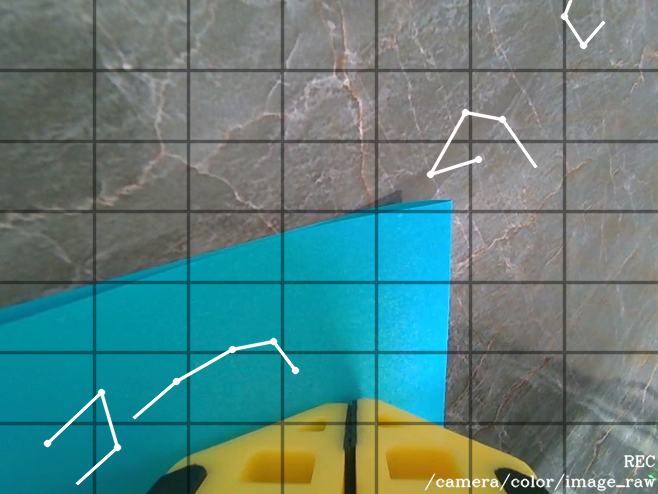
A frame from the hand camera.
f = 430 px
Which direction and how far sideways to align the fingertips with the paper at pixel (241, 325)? 0.7 inches left
